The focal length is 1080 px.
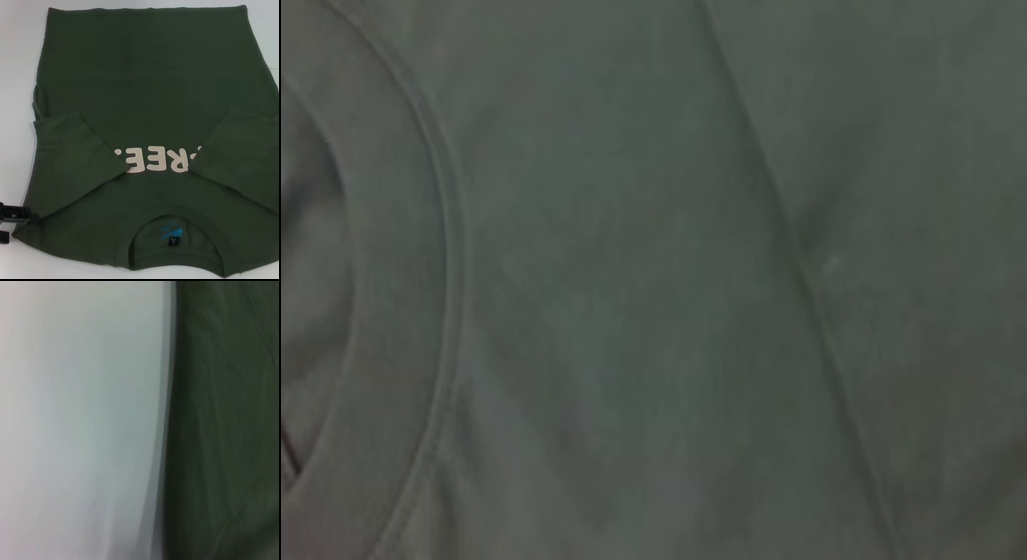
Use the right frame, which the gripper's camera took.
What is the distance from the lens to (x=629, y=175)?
23.9cm

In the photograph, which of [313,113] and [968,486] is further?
[313,113]

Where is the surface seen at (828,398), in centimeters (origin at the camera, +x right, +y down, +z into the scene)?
(3.6, 2.5, 22.3)

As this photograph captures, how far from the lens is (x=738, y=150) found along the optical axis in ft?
0.770

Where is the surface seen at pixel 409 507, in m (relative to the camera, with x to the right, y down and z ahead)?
(-0.052, 0.049, 0.240)

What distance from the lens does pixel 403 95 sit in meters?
0.253

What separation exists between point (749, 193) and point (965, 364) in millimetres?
58

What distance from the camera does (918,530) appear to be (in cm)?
21.5

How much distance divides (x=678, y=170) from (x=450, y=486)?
0.084 meters

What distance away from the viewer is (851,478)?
22.0 cm

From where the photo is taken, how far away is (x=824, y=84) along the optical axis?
233 millimetres

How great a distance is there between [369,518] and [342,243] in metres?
0.062

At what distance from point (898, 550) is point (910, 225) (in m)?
0.066

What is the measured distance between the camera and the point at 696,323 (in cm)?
23.2

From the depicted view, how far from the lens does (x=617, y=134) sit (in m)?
0.241

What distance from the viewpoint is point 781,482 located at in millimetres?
223

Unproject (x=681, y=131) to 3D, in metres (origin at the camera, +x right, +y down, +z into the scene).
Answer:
(0.006, -0.033, 0.238)

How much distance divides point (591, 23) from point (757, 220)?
6.0 centimetres
